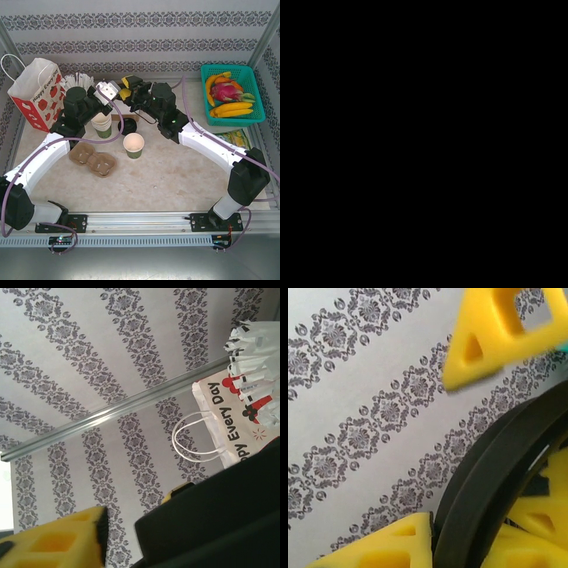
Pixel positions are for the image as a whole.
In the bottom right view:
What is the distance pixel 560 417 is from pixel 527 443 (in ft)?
0.033

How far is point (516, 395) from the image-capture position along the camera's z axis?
636mm

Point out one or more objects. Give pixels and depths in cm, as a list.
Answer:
- round black lid (496,477): 6.5 cm

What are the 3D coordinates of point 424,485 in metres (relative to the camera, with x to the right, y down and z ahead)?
(-0.005, 0.095, 0.571)

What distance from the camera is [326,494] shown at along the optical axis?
49.1 centimetres

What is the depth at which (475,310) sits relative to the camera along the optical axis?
64 millimetres

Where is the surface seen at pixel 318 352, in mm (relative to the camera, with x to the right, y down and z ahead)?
(-141, -98, 445)

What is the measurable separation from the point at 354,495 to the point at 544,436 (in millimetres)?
475

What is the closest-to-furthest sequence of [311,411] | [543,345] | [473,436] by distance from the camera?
[543,345] < [311,411] < [473,436]

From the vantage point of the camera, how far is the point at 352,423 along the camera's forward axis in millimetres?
487

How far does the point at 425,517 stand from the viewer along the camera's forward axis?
92 millimetres

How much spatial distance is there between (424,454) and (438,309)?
0.231 meters

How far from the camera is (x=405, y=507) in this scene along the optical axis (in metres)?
0.562

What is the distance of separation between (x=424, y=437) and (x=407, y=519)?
46.2 centimetres

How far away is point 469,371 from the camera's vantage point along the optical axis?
0.233 feet

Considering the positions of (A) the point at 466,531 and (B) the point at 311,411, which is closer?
(A) the point at 466,531

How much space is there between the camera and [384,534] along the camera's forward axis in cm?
8.2

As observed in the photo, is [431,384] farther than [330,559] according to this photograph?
Yes
